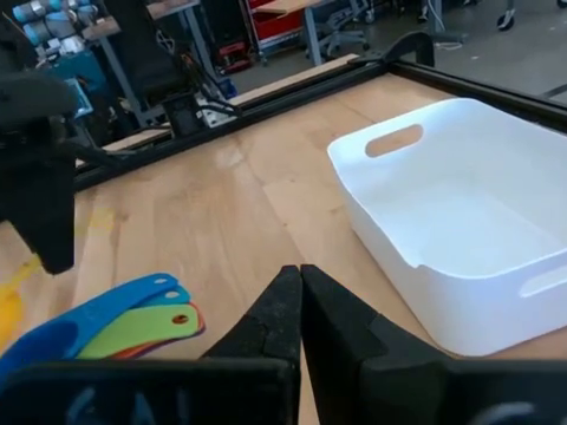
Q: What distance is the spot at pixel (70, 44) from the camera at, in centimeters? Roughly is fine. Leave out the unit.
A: 211
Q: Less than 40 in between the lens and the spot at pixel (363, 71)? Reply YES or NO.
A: YES
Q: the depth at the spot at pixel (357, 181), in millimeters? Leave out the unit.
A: 360
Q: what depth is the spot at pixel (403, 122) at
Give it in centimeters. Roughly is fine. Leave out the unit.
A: 35
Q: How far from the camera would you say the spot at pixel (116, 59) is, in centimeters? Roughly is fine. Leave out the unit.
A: 228
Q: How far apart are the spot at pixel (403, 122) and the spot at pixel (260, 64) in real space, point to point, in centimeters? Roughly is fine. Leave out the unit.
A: 372
